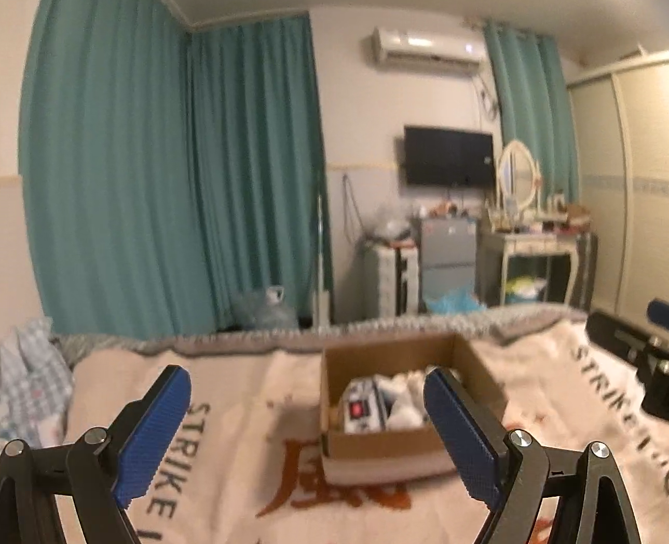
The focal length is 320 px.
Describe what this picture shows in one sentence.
An open gripper with blue pads faces a cardboard box of items on a cream printed cloth, in a room with teal curtains, a wall-mounted TV and an air conditioner.
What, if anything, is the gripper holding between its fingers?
The gripper isn't holding anything; its fingers are open.
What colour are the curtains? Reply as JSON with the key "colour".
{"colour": "teal"}
Figure out the depth difference between the spot at column 339, row 189 and the closer spot at column 160, row 231
2.3 feet
Which has more distance from the camera: the open cardboard box located at column 374, row 446 or the spot at column 530, row 71?
The spot at column 530, row 71
Distance, the spot at column 160, row 231 to the open cardboard box located at column 374, row 446?
5.2 feet
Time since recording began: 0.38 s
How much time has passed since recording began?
0.38 s have passed since recording began.
From the camera, how far is the spot at column 233, row 62?
6.4 feet
